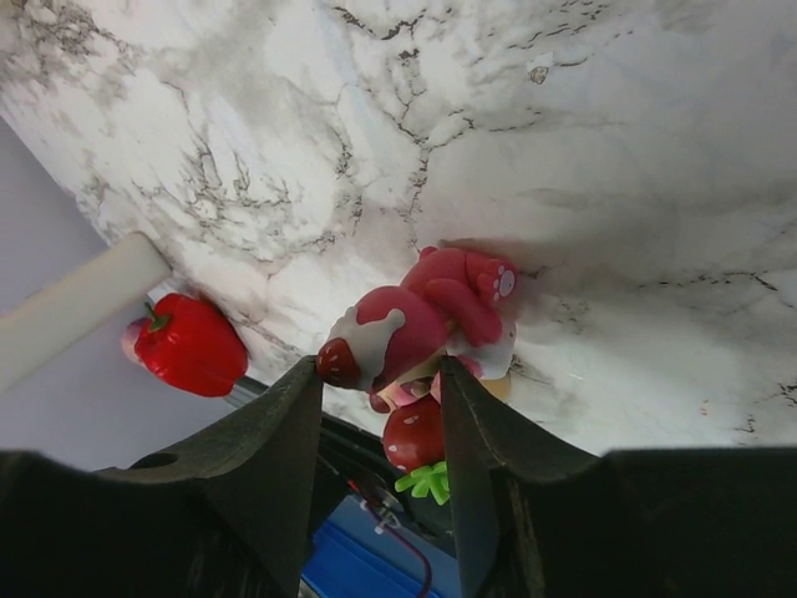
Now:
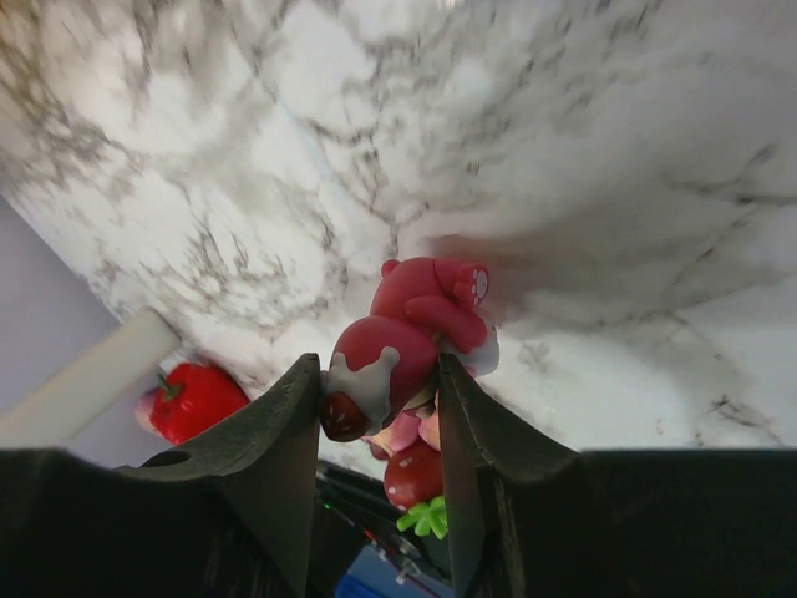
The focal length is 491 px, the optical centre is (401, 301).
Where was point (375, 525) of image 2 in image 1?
[359, 476]
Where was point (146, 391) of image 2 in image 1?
[132, 321]
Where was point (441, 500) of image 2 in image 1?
[444, 466]
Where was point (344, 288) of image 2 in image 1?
[356, 221]
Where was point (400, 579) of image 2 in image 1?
[379, 529]
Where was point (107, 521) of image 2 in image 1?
on the gripper
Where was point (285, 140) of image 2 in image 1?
[306, 32]
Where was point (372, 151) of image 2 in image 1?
[412, 49]
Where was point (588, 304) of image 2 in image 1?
[651, 259]
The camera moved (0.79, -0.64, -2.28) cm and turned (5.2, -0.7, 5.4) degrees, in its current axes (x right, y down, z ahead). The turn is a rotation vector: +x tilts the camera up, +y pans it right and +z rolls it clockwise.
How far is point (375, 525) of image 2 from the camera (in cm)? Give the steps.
In image 1: (359, 476)
Lens distortion: small
Corrected for the turn = (359, 476) rotated by (-5.2, 0.7, -5.4) degrees = (383, 531)
Shift in x = 383 - 375 = 8 px, too small to triangulate
Depth ≈ 44.7 cm
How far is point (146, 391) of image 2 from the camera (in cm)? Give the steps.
In image 1: (132, 321)
Lens distortion: small
Corrected for the turn = (132, 321) rotated by (-5.2, 0.7, -5.4) degrees = (142, 391)
Shift in x = 142 - 146 = -4 px, too small to triangulate
Depth ≈ 62.2 cm
